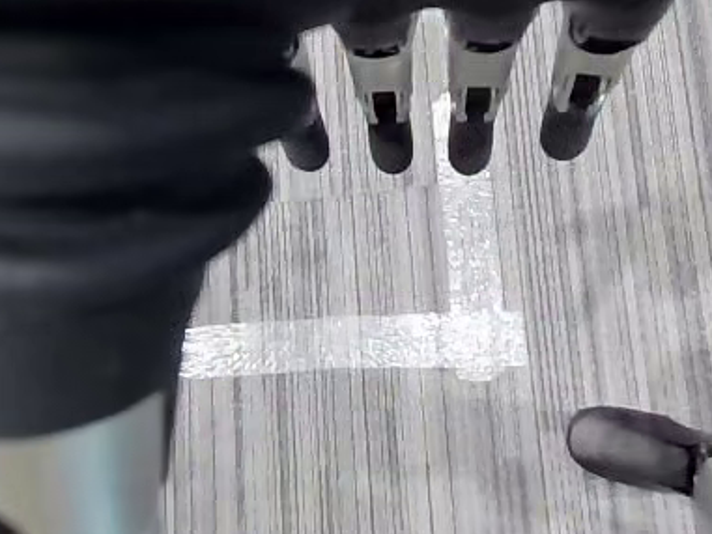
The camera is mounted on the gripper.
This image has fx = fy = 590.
the depth at the point at x=552, y=404? (in meters) Number only. -> 0.574
how far away is the point at x=552, y=404 from the point at x=206, y=245
(in meters) Number only. -> 0.565
whats closer to the camera the point at x=464, y=47 or the point at x=408, y=8 -> point at x=408, y=8
how much farther is the point at x=402, y=103 compared to the point at x=206, y=245
(in meters) Number only. -> 0.088
Would you say the point at x=174, y=68 is behind the point at x=494, y=430, depth-wise, from the camera's view? Answer yes or no. -> No.
